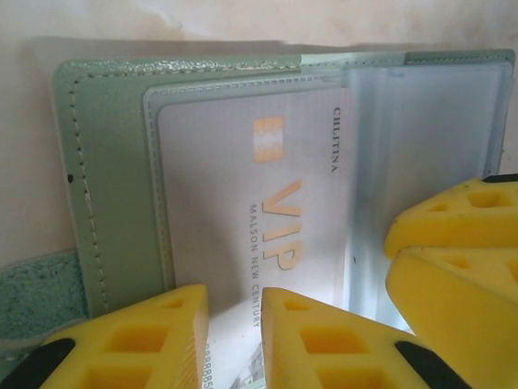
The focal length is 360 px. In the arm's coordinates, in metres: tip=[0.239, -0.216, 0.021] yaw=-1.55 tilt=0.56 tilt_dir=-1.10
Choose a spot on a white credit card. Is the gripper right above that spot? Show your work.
White credit card: at (247, 187)
Where the gripper would land: (231, 300)
Error right in the picture ≈ 0.004 m
Error up in the picture ≈ 0.030 m
Picture right, in the arm's axes = (cos(yaw), sin(yaw)) = (cos(-1.55), sin(-1.55)) = (0.021, -1.000)
Picture up, in the arm's axes = (-sin(yaw), cos(yaw)) = (1.000, 0.021)
Move = error right × picture right + error up × picture up = 0.004 × (0.021, -1.000) + 0.030 × (1.000, 0.021) = (0.030, -0.003) m
Goal = tip + move = (0.239, -0.216) + (0.030, -0.003) = (0.269, -0.219) m
Length of the move = √(0.030² + (-0.003)²) = 0.030 m
Lined up (within 0.02 m)? 0.030 ≥ 0.02, so no
